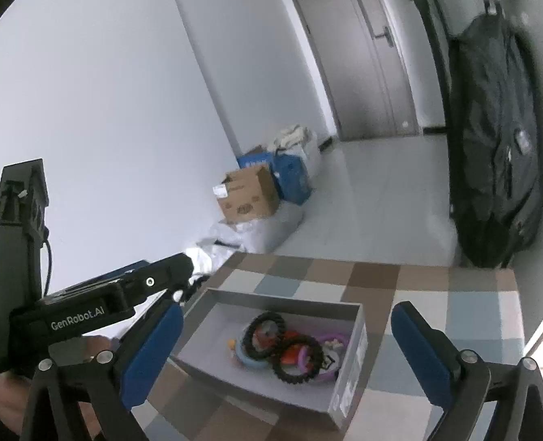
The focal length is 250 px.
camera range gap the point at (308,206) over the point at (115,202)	555 millimetres
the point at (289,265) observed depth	375 millimetres
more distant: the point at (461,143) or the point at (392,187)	the point at (392,187)
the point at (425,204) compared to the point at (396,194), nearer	the point at (425,204)
